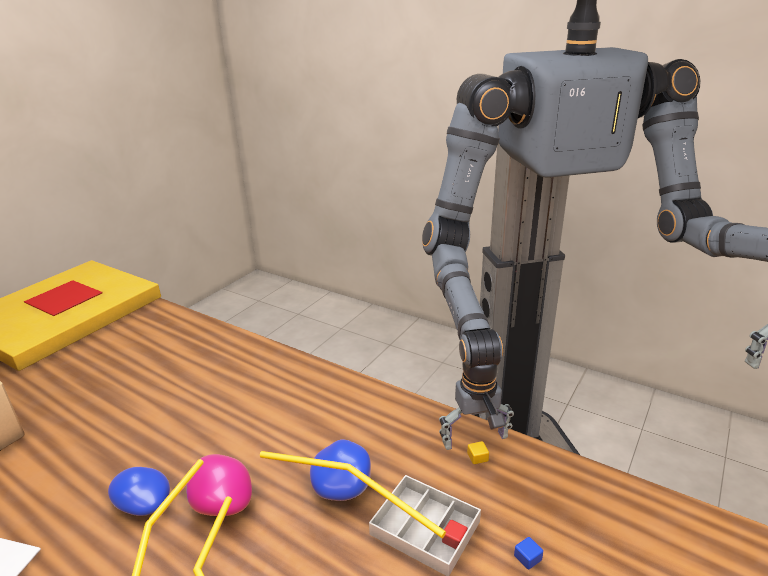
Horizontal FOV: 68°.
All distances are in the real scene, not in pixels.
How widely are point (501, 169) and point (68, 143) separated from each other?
6.459 ft

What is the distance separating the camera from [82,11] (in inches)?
93.19

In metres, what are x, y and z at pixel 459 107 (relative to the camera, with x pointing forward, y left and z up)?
(1.166, -0.156, 0.373)

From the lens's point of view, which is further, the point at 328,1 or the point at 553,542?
the point at 328,1

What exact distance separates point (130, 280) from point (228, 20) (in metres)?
1.747

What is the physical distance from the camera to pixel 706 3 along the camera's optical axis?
183.7cm

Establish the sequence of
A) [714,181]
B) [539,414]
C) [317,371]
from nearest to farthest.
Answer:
[317,371] < [539,414] < [714,181]

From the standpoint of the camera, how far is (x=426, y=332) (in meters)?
2.950

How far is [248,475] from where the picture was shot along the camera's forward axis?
108.4 cm

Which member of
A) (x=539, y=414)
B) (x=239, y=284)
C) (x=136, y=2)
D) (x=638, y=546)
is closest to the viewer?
(x=638, y=546)

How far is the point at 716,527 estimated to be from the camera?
1022 mm

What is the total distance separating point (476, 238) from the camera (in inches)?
105.33

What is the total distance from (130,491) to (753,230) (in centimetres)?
126.6

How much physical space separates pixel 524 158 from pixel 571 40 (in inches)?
9.95

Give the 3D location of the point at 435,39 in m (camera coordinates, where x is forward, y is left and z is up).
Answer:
(2.375, -0.217, 1.045)

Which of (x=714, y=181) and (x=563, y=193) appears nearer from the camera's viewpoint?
(x=563, y=193)

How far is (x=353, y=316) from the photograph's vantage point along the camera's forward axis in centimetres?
310.9

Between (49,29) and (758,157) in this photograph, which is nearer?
(758,157)

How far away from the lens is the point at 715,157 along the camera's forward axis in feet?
6.583

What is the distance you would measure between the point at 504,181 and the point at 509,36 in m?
1.056

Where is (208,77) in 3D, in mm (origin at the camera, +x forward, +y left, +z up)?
(2983, 927, 1112)

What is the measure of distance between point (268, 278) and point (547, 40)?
2126mm

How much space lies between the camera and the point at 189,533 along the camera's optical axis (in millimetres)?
1040
